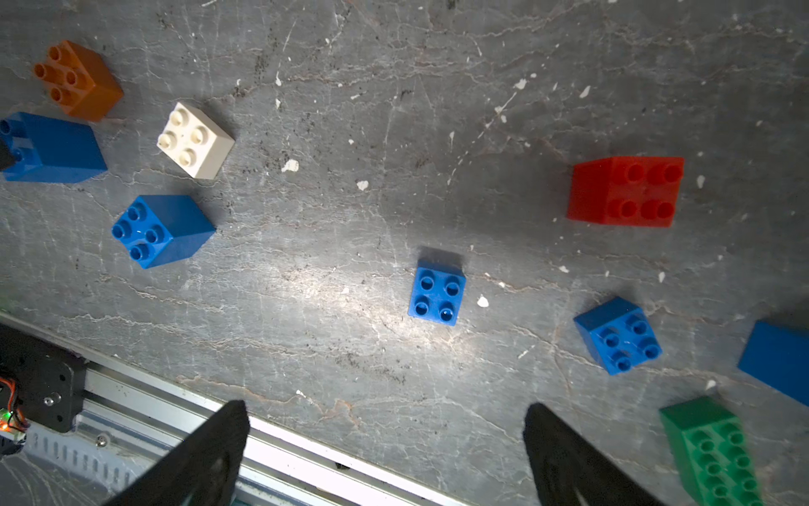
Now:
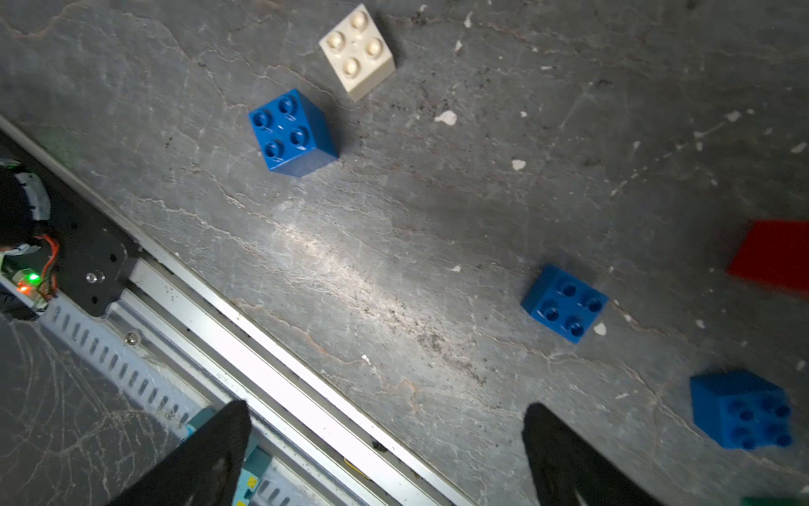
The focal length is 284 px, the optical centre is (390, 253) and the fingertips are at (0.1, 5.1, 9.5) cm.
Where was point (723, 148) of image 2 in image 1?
[523, 113]
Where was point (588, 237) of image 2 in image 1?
[443, 226]
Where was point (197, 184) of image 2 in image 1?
[112, 291]
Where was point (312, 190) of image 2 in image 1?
[204, 264]
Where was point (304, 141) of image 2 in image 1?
[160, 237]
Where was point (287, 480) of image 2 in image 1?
out of view
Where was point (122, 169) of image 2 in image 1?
[48, 298]
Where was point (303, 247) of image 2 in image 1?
[214, 314]
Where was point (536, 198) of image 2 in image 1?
[388, 209]
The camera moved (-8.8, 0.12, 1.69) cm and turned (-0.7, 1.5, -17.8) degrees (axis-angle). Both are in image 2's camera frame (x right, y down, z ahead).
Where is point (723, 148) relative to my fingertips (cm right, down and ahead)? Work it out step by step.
Match in image 1: (523, 113)
Lens distortion: small
With the camera's turn undone = (523, 113) rotated by (0.7, -1.5, 17.8) degrees = (551, 157)
Parallax in x = 551 - 723 = -172 px
Pixels from centre = 551 - 390 = 161 px
Depth = (focal length * move right - pixels from centre * move ahead) / parallax = (284 * (-8.8) - 161 * 1.69) / (-172) = (-2499.2 - 272.09) / (-172) = -2771.29 / (-172) = 16.1 cm
Right of the camera ~ 19.0 cm
Down from the camera ~ -5.6 cm
From the fingertips = (right, down, depth) - fingertips = (19.0, -5.6, 16.1) - (0.1, 5.1, 9.5) = (18.9, -10.7, 6.6) cm
Between the fingers? no
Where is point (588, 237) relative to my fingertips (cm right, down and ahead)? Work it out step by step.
Match in image 1: (443, 226)
Lens distortion: small
With the camera's turn undone = (443, 226) rotated by (0.7, -1.5, 17.8) degrees = (442, 239)
Parallax in x = 442 - 588 = -146 px
Pixels from centre = 442 - 390 = 52 px
Depth = (focal length * move right - pixels from centre * move ahead) / parallax = (284 * (-8.8) - 52 * 1.69) / (-146) = (-2499.2 - 87.88) / (-146) = -2587.08 / (-146) = 17.7 cm
Right of the camera = (x - centre x) * depth / focal length = (588 - 390) * 17.7 / 284 = 12.3 cm
Down from the camera = (y - centre y) * depth / focal length = (237 - 253) * 17.7 / 284 = -1.0 cm
From the fingertips = (right, down, depth) - fingertips = (12.3, -1.0, 17.7) - (0.1, 5.1, 9.5) = (12.2, -6.1, 8.2) cm
Between the fingers? no
